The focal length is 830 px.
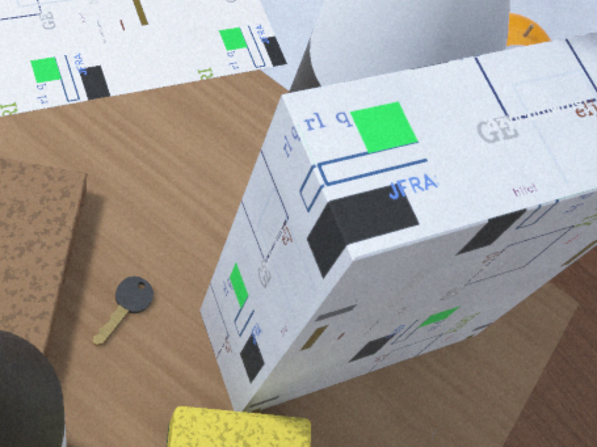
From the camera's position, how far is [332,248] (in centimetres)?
26.2

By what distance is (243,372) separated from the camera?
40.0 cm

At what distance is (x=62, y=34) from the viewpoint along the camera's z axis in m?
0.511

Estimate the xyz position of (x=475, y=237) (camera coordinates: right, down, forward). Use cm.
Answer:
(5.9, 0.5, 27.9)

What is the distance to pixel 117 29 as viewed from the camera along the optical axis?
0.522 metres

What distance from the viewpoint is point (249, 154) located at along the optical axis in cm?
50.5

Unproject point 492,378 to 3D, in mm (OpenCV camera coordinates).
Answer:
(111, 88, 479)

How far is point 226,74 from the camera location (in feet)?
1.727

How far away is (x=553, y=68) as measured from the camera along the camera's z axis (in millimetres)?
302

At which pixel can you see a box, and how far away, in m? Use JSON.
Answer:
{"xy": [433, 206], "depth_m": 0.264}

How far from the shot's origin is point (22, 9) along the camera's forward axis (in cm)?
51.2
